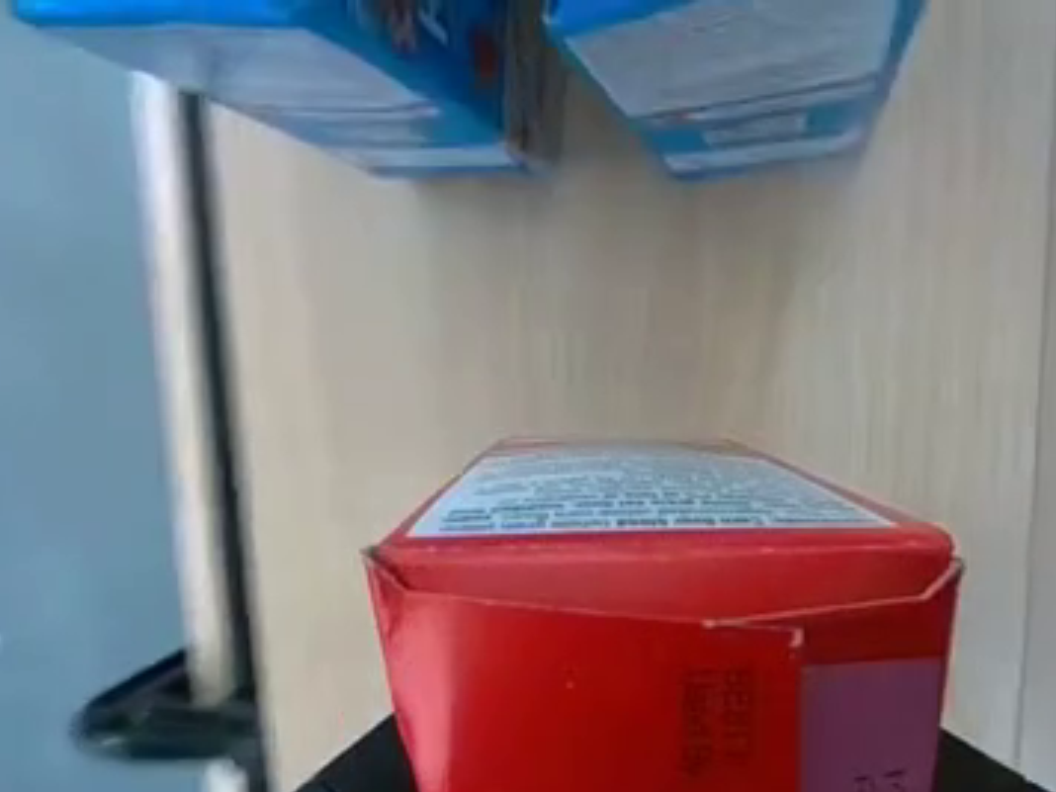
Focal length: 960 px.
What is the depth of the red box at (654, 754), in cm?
6.6
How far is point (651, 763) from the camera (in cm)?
6.4
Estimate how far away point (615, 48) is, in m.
0.122
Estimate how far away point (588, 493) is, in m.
0.085
